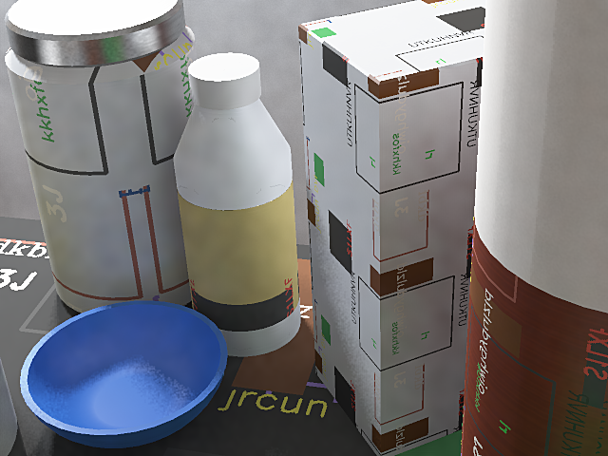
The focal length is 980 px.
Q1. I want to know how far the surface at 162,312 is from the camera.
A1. 18.0 in

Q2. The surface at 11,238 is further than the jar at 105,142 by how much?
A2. 5.2 in

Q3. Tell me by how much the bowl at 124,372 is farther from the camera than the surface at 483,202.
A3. 7.8 in

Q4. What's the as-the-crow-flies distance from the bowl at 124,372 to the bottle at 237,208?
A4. 3.8 in

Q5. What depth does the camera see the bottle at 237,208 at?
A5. 16.5 in

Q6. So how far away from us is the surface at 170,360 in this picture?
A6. 17.8 in

